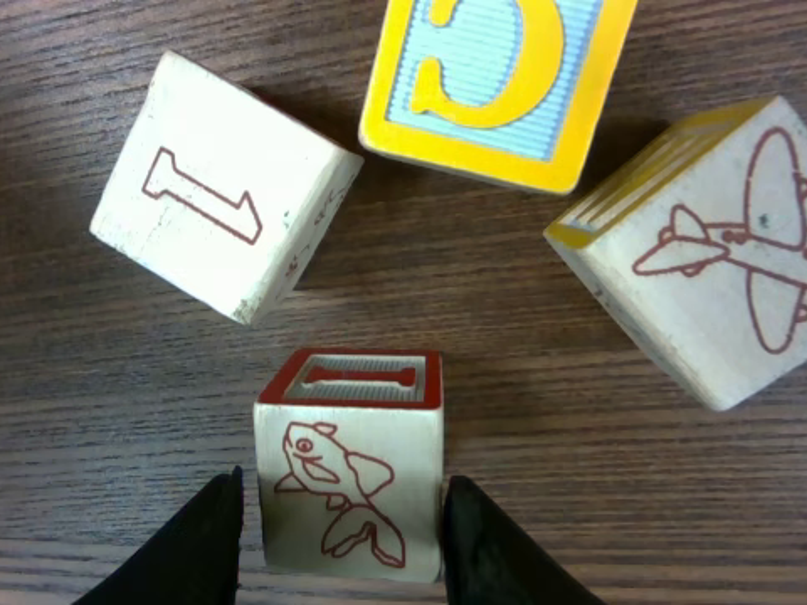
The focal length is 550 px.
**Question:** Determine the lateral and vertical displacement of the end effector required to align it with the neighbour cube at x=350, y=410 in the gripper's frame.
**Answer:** right 0.1cm, then up 2.2cm

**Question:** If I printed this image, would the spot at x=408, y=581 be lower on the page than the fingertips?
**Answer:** yes

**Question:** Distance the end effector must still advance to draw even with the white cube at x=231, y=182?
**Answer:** 0.5cm

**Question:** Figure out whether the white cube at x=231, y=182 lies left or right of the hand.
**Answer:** left

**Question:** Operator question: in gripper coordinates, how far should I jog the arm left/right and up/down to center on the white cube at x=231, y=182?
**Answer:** left 1.6cm, then up 5.4cm

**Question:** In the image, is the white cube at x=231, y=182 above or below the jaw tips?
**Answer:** above

